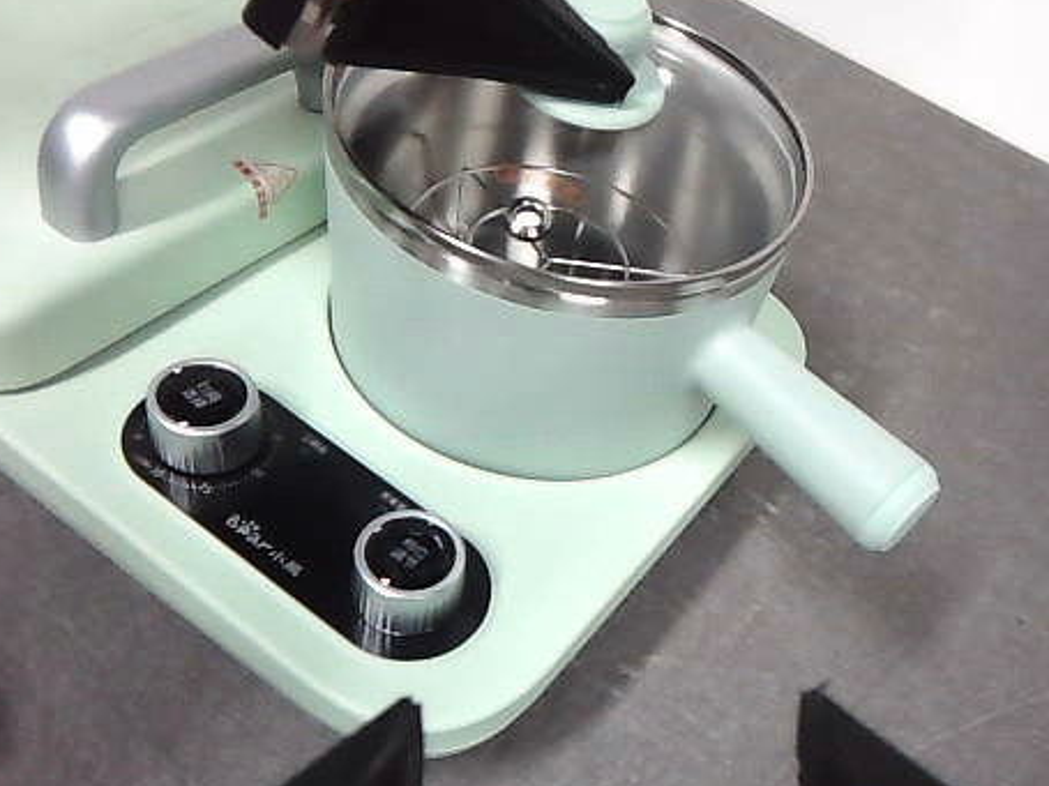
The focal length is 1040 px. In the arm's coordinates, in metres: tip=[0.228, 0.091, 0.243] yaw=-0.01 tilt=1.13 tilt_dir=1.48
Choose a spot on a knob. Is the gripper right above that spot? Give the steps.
Knob: at (204, 404)
Spot straight below the gripper: below the image
Offset right in the image ≈ -0.106 m
Offset up in the image ≈ 0.176 m
Image right, in the arm's axes = (cos(yaw), sin(yaw)) = (cos(-0.01), sin(-0.01)) = (1.000, -0.010)
Image up, in the arm's axes = (-sin(yaw), cos(yaw)) = (0.010, 1.000)
Move = offset right × image right + offset up × image up = -0.106 × (1.000, -0.010) + 0.176 × (0.010, 1.000) = (-0.104, 0.177) m
New position = tip + move = (0.228, 0.091) + (-0.104, 0.177) = (0.124, 0.268) m
Distance to move = √((-0.104)² + 0.177²) = 0.205 m
Lined up (within 0.02 m)? 0.205 ≥ 0.02, so no
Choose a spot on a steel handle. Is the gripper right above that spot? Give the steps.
Steel handle: at (153, 93)
Spot straight below the gripper: below the image
Offset right in the image ≈ -0.135 m
Offset up in the image ≈ 0.252 m
Image right, in the arm's axes = (cos(yaw), sin(yaw)) = (cos(-0.01), sin(-0.01)) = (1.000, -0.010)
Image up, in the arm's axes = (-sin(yaw), cos(yaw)) = (0.010, 1.000)
Move = offset right × image right + offset up × image up = -0.135 × (1.000, -0.010) + 0.252 × (0.010, 1.000) = (-0.132, 0.253) m
New position = tip + move = (0.228, 0.091) + (-0.132, 0.253) = (0.096, 0.344) m
Distance to move = √((-0.132)² + 0.253²) = 0.285 m
Lined up (within 0.02 m)? 0.285 ≥ 0.02, so no
